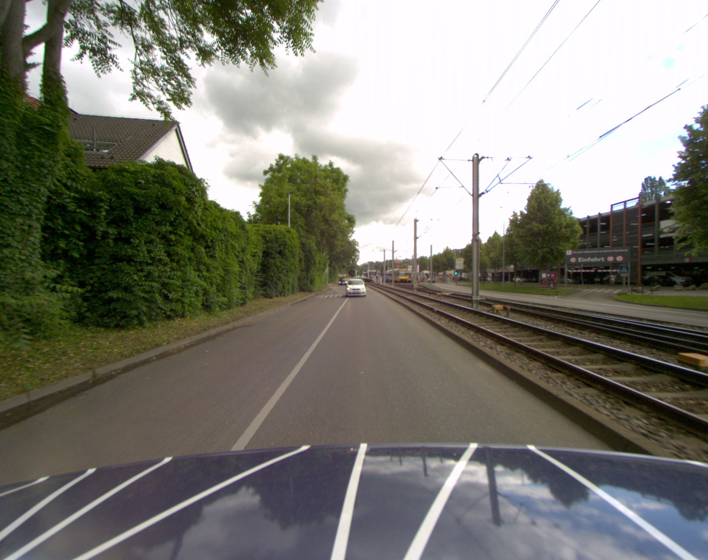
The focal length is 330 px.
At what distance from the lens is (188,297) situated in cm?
1002

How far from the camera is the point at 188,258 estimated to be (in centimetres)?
998

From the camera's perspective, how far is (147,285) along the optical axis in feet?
28.1

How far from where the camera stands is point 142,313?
834cm

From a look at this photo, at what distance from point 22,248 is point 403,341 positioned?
7.85 m

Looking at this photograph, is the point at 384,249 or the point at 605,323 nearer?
the point at 605,323

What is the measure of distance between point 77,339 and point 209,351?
104 inches

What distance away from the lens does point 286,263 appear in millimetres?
21417

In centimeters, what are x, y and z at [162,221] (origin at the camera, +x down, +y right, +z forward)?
(-151, -493, 858)

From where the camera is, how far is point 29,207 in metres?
5.91

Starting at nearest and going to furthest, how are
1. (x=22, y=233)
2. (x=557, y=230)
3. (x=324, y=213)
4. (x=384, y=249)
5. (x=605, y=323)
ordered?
(x=22, y=233)
(x=605, y=323)
(x=324, y=213)
(x=557, y=230)
(x=384, y=249)

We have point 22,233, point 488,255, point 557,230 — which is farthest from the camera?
point 488,255

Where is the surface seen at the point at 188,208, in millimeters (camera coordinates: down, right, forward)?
(-2014, -4656, 9366)

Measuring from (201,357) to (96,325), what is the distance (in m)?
3.17

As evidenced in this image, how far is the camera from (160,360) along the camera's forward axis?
7.14 metres

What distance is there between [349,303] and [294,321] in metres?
8.55

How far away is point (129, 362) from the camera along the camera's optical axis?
6.37 metres

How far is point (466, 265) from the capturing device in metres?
78.0

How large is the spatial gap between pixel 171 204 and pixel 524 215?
122 feet

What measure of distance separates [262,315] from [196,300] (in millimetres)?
3966

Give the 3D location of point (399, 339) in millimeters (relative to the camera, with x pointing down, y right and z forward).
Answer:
(1602, 1265, 8786)

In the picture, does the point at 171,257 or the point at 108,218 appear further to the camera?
the point at 171,257

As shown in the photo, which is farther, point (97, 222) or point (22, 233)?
point (97, 222)
